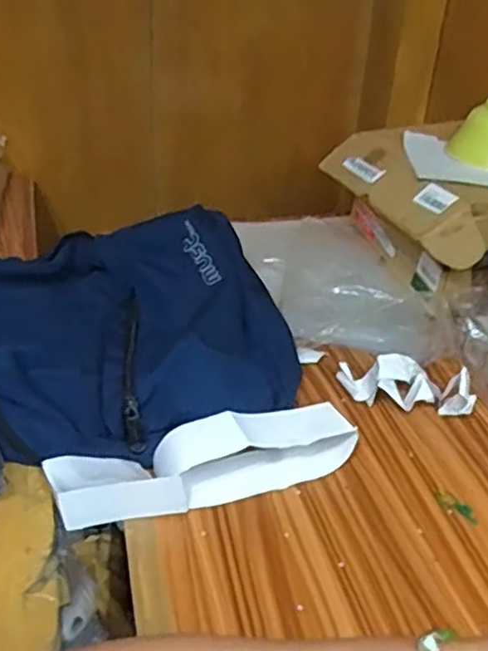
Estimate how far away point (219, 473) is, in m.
0.57
